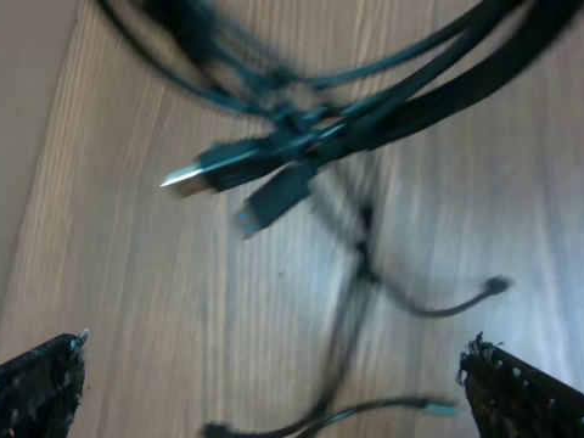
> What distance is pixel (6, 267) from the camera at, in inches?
17.8
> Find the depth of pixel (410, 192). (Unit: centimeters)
35.5
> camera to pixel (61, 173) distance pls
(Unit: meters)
0.466
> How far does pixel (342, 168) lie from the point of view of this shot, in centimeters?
37.6
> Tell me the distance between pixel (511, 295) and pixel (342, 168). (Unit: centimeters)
17.7
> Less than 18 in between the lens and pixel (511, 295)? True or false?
true
